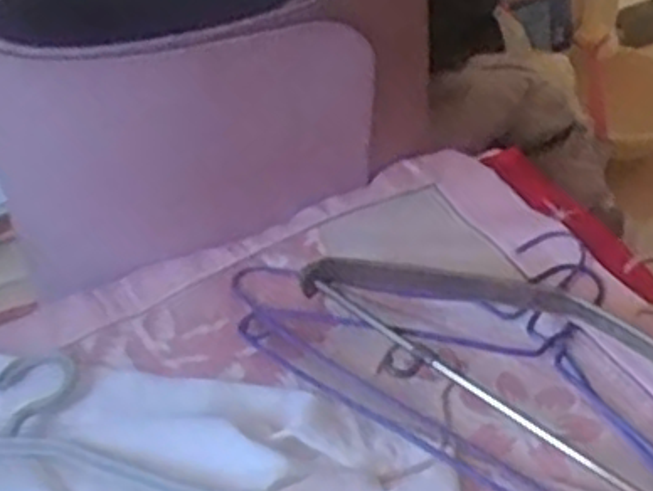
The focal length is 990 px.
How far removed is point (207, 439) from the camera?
66.3cm

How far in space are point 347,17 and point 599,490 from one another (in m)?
0.388

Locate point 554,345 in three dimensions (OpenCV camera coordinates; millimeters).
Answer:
(166, 73, 717)

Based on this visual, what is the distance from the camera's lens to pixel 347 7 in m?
0.751

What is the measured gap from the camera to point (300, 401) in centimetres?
70.1

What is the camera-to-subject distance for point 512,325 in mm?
735

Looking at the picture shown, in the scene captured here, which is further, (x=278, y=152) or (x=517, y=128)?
(x=517, y=128)

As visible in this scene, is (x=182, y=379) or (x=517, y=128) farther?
(x=517, y=128)

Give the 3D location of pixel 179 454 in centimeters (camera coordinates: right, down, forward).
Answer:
(-9.6, 13.7, 65.7)

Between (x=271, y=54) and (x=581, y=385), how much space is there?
0.330 meters

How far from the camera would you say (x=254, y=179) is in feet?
2.626

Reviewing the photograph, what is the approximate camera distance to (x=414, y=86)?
89.5cm

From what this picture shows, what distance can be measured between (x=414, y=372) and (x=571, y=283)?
150 mm

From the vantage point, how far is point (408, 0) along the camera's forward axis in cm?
81.1

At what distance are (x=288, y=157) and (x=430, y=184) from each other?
13.5cm

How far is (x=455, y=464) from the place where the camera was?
65.5 centimetres

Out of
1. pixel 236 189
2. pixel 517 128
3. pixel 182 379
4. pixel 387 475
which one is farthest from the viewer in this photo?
pixel 517 128

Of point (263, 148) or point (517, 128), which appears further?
point (517, 128)

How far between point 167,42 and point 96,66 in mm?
53

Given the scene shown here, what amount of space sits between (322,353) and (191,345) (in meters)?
0.100

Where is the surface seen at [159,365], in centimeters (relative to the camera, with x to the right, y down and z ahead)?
(-12.3, 8.8, 73.8)

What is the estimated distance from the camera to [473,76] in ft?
3.699

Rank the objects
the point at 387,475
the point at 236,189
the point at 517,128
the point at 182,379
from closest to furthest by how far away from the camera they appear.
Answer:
the point at 387,475
the point at 182,379
the point at 236,189
the point at 517,128
